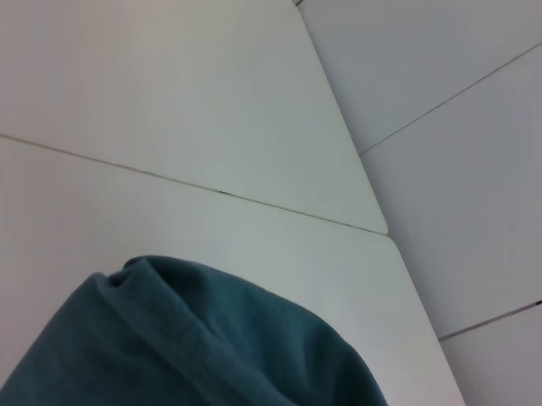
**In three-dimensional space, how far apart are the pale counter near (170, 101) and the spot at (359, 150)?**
Somewhere around 55.4 cm.

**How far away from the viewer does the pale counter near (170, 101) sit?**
The camera is 60.2 cm from the pale counter near (170, 101).

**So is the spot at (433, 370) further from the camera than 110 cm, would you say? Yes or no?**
No

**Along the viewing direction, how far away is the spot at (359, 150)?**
It's about 106.5 cm away.

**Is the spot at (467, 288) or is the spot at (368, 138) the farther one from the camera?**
Probably the spot at (368, 138).

